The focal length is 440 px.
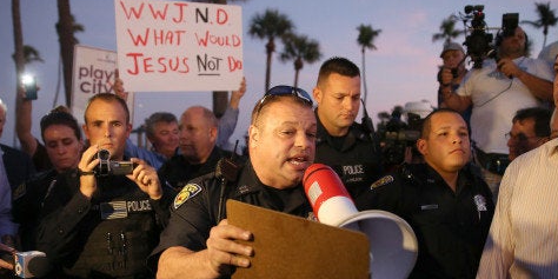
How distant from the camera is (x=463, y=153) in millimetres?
3617

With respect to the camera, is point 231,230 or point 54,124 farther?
point 54,124

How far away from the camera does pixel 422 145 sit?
3.95 metres

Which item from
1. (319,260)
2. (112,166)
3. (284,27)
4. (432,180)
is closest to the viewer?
(319,260)

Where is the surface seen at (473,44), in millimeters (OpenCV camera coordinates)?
(2171, -1063, 4915)

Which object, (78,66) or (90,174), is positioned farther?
(78,66)

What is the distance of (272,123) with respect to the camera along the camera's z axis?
238cm

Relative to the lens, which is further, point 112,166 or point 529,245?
point 112,166

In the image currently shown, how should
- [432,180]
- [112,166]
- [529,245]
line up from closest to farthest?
[529,245]
[112,166]
[432,180]

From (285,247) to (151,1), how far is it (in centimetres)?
477

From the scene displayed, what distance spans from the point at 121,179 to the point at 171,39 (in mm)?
2718

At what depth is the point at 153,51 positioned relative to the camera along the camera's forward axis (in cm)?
547

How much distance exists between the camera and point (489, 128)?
5045 mm

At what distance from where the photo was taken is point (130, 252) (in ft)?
10.3

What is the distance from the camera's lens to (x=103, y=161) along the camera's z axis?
9.73 feet

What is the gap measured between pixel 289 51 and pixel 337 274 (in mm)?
54350

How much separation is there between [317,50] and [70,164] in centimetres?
5389

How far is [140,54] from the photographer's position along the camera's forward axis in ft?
17.7

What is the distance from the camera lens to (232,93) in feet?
21.3

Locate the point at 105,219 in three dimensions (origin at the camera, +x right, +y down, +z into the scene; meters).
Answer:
(-1.26, 0.58, 3.17)

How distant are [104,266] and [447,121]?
294cm

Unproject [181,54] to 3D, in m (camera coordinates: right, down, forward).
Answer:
(-1.25, -1.09, 5.64)

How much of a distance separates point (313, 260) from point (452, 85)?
481cm
